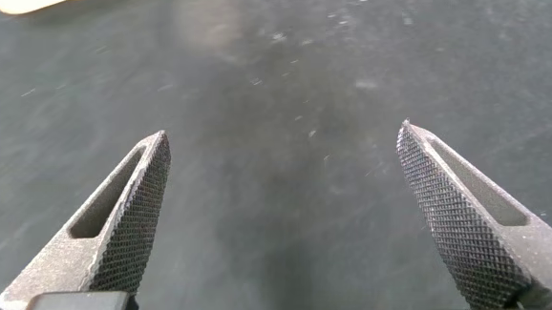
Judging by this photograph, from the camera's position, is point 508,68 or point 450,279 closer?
point 450,279

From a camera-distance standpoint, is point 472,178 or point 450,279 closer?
point 472,178

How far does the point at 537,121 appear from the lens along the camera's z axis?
0.300 m

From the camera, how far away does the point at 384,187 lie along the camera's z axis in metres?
0.270

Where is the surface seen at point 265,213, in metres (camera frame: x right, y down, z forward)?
(-0.009, 0.048, 0.254)

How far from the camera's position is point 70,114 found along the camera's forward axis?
0.843 feet

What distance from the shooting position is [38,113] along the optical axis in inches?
10.04

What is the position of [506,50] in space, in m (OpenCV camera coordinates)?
(0.228, -0.104, 0.314)

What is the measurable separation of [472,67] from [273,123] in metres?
0.203

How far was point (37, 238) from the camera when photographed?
234mm

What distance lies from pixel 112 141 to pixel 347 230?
0.694ft

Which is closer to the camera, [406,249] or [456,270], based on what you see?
[456,270]

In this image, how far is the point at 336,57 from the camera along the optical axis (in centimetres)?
29.1

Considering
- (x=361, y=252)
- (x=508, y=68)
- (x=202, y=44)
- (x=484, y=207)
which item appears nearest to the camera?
(x=484, y=207)

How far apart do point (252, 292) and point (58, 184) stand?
0.181m

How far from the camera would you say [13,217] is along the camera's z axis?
23.5 centimetres

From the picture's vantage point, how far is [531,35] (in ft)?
1.050

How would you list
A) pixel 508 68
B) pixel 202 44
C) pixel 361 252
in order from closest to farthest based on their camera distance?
pixel 361 252, pixel 202 44, pixel 508 68

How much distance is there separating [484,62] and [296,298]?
0.283 meters

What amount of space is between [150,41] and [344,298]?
0.279 m

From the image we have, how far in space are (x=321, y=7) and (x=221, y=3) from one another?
9.8 centimetres

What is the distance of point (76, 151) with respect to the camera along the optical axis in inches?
9.87

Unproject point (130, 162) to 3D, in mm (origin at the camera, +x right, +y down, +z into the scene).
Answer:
(-47, 2, 97)
